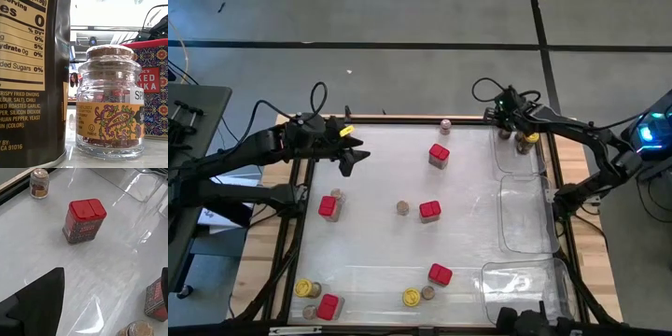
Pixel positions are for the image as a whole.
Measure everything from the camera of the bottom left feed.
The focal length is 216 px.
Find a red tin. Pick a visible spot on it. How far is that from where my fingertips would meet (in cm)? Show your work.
Where the fingertips would meet: pixel (115, 278), depth ≈ 11.0 cm
Red tin: pixel (85, 220), depth ≈ 39.2 cm
Forward = object depth - fingertip depth = 39.2 - 11.0 = 28.2 cm
Right of the fingertips ≈ -2.9 cm
Down from the fingertips ≈ -5.7 cm
Total distance = √(forward² + right² + down²) = √(28.2² + (-2.9)² + (-5.7)²) = 28.9 cm
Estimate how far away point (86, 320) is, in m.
0.37
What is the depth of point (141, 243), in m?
0.50
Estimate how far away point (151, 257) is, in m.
0.49
